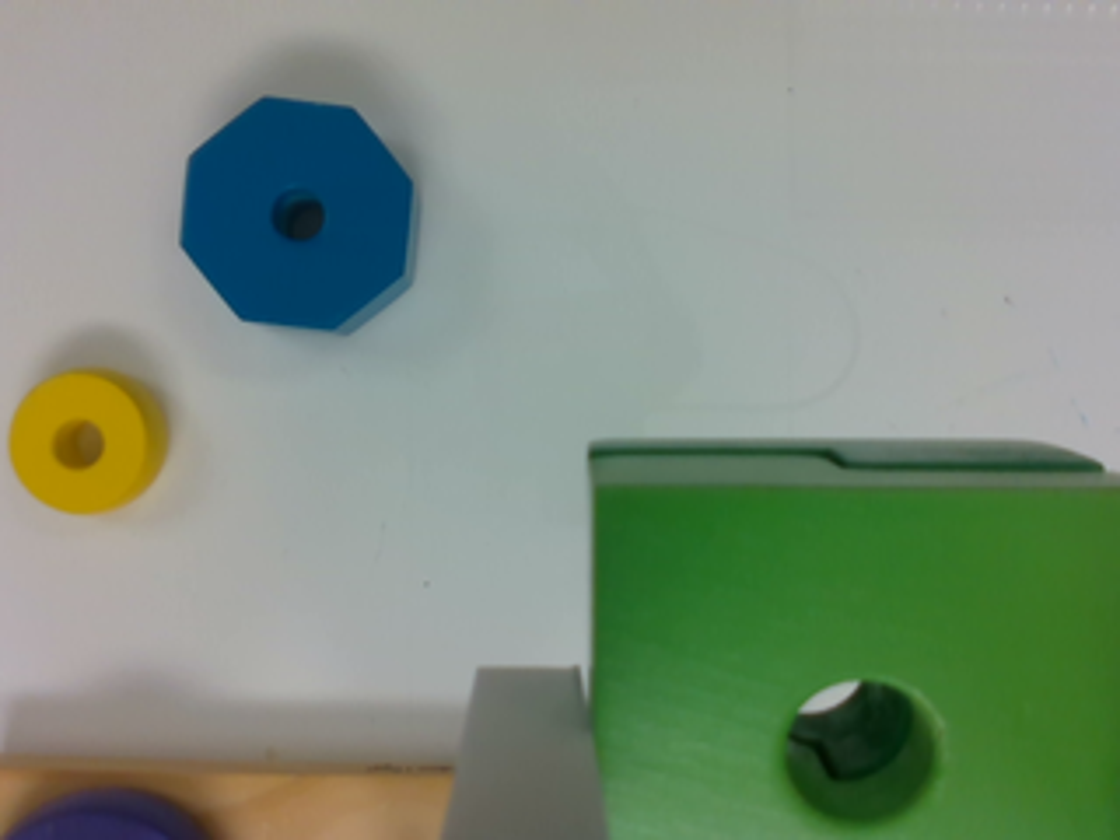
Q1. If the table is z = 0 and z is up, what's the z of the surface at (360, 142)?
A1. 1.1 in.

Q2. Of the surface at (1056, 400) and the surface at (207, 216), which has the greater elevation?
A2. The surface at (207, 216).

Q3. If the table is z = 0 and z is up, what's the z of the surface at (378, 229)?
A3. 1.1 in.

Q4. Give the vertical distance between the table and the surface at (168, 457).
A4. 0.0 in.

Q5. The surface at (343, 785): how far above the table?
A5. 0.7 in.

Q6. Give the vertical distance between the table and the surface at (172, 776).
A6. 0.7 in.

